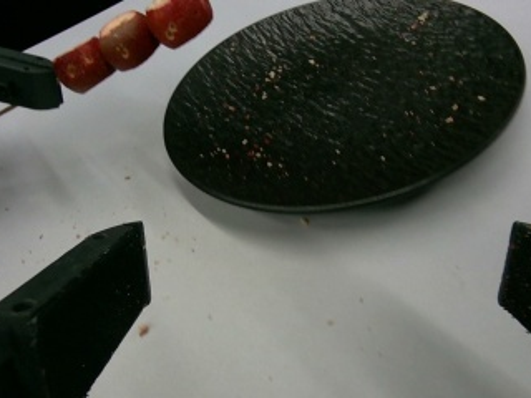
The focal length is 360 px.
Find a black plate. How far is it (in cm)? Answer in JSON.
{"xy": [357, 95], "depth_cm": 22.0}
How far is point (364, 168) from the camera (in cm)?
17.5
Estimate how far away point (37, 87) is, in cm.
18.7
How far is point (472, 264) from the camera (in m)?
0.15
